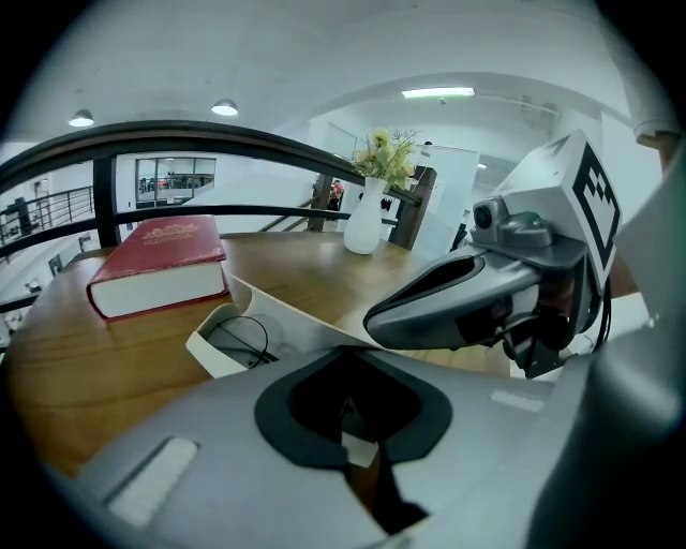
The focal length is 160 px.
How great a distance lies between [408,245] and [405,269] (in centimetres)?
105.6

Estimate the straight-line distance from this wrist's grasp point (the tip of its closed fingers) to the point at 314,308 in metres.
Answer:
0.102

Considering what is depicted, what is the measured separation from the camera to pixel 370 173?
362mm

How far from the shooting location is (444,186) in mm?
2493

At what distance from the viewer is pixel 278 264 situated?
11.05 inches

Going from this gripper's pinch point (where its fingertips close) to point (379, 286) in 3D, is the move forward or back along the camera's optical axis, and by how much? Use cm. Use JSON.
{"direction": "forward", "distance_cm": 18.3}

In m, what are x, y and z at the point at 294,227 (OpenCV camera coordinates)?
(-0.672, -0.579, 2.069)

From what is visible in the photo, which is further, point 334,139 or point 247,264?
point 334,139

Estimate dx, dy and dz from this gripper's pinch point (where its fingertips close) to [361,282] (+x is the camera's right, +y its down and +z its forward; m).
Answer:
(0.024, -0.032, 0.181)

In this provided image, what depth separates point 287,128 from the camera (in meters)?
2.549

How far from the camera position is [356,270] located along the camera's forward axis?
33.4cm

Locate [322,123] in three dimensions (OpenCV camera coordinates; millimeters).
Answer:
(-437, -2892, 2499)

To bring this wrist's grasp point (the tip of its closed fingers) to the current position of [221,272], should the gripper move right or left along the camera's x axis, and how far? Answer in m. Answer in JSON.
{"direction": "left", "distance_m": 0.153}

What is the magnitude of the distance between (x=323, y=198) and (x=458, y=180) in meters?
2.409

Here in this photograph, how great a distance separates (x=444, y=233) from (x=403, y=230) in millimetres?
1946

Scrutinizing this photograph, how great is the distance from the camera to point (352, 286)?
10.64 inches

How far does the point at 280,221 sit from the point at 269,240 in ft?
5.633

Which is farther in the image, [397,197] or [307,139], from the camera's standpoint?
[307,139]

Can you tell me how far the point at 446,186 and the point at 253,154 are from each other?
3.236 meters

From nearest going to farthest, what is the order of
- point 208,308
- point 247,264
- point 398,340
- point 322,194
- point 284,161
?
point 398,340 → point 208,308 → point 247,264 → point 284,161 → point 322,194

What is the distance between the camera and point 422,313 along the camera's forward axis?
0.076 m

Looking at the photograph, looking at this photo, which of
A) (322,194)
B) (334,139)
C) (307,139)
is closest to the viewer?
(322,194)

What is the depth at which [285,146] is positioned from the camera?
1.314ft

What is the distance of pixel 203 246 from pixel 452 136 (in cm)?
379.9

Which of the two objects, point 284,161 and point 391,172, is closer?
point 391,172

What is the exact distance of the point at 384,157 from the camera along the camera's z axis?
0.326 m

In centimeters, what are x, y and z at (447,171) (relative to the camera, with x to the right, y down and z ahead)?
(189.2, -183.8, 238.5)
